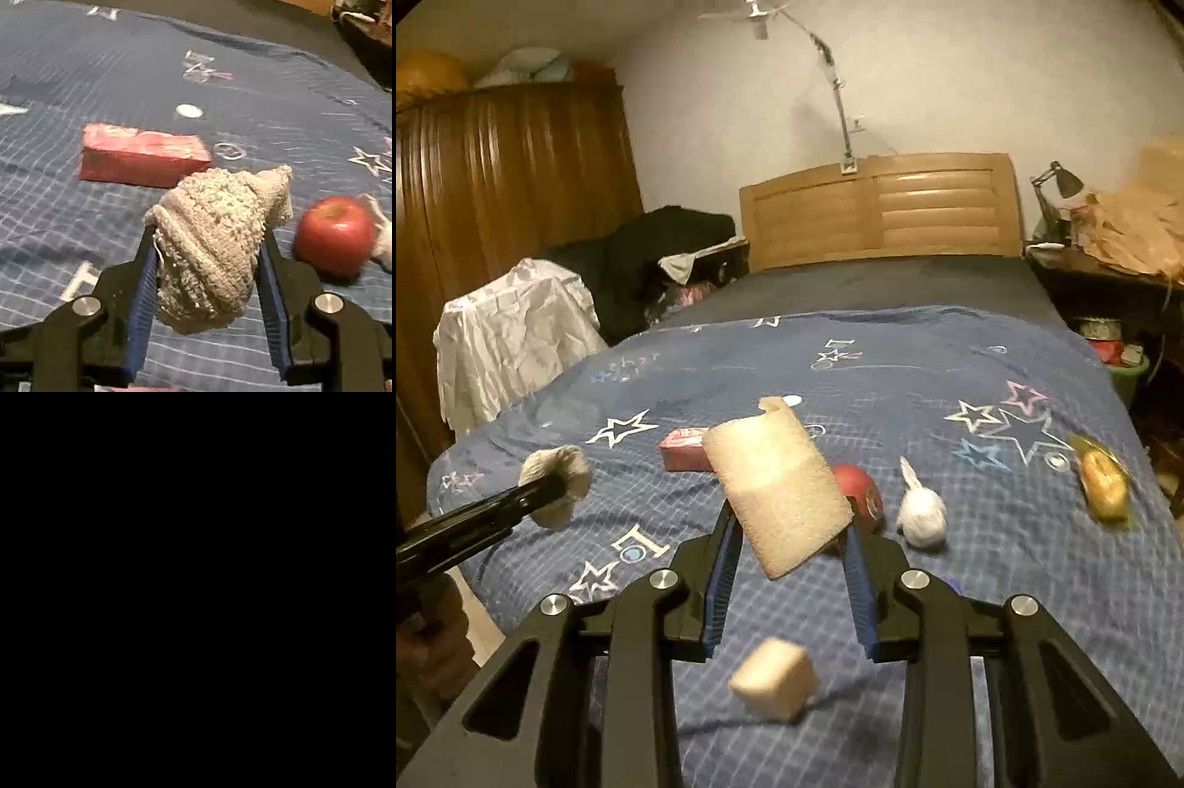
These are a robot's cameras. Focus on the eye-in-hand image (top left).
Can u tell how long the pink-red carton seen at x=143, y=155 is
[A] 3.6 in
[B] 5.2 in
[B] 5.2 in
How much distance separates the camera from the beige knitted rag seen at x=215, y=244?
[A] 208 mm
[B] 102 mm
[B] 102 mm
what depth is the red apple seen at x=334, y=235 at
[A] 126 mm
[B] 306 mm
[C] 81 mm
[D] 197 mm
[B] 306 mm
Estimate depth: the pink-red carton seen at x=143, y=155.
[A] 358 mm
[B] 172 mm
[A] 358 mm
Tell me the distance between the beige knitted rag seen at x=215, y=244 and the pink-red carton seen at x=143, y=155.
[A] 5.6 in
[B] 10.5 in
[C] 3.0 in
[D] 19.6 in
[B] 10.5 in
